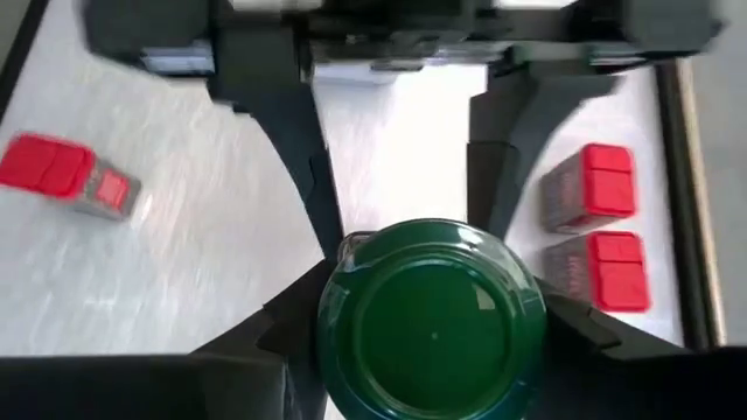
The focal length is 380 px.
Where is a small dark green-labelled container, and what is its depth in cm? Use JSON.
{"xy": [432, 326], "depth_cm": 7.3}
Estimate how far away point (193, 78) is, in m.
0.114
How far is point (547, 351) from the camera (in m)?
0.073
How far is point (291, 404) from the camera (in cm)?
6.8
